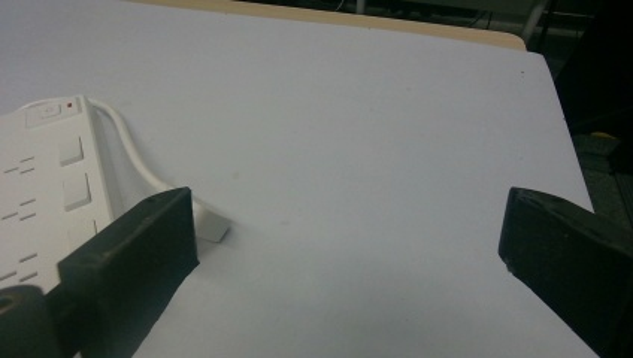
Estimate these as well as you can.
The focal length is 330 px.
Question: Report the depth value at the strip near (x=36, y=194). Answer in a sentence.
Answer: The strip near (x=36, y=194) sits about 20.2 centimetres away.

Question: Report the depth value at the surface at (x=57, y=127). Answer in a sentence.
Answer: The surface at (x=57, y=127) sits about 24.6 centimetres away.

Question: Report the depth value at the surface at (x=251, y=121). Answer in a sentence.
Answer: The surface at (x=251, y=121) sits about 28.8 centimetres away.

Question: Report the depth value at the surface at (x=196, y=30). Answer in a sentence.
Answer: The surface at (x=196, y=30) sits about 41.4 centimetres away.

Question: Report the depth value at the surface at (x=220, y=188). Answer in a sentence.
Answer: The surface at (x=220, y=188) sits about 23.5 centimetres away.

Question: Report the depth value at the surface at (x=311, y=79). Answer in a sentence.
Answer: The surface at (x=311, y=79) sits about 33.1 centimetres away.

Question: Is the surface at (x=385, y=157) more in the foreground than the surface at (x=424, y=103)? (yes/no)
Answer: yes

Question: I'm wondering how far the surface at (x=311, y=79) is from the strip near (x=36, y=194). Tell me briefly.
Answer: roughly 24.1 centimetres

